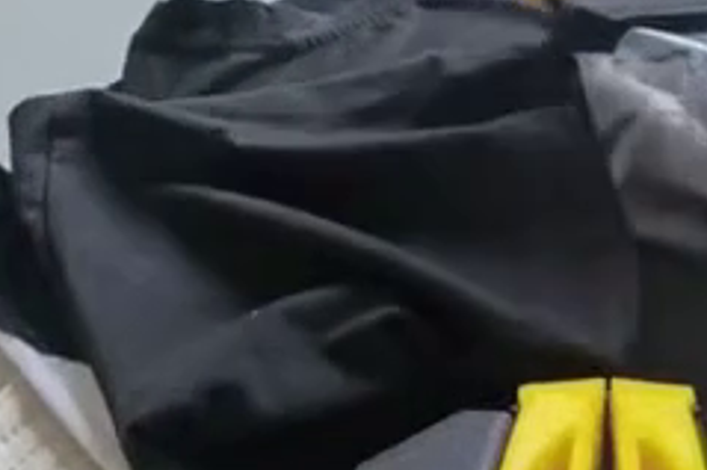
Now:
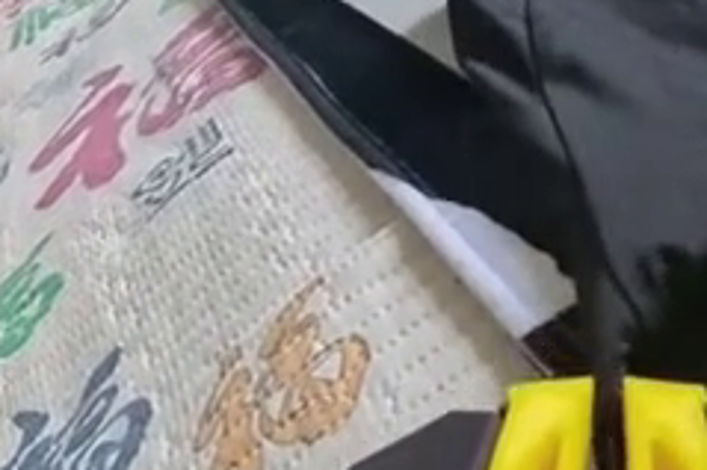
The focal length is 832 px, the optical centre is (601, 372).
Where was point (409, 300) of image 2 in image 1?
[31, 460]
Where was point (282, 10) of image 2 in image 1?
out of view
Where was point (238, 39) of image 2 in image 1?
out of view
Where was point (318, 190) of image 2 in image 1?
out of view
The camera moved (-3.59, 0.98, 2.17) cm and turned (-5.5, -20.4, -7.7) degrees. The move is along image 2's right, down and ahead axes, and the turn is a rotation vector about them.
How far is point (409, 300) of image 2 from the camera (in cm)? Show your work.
Match in image 1: (31, 460)
Lens distortion: too large to triangulate
Depth ≈ 30.4 cm
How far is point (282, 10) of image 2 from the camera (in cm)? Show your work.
Match in image 1: out of view, so can't triangulate
Depth ≈ 53.2 cm
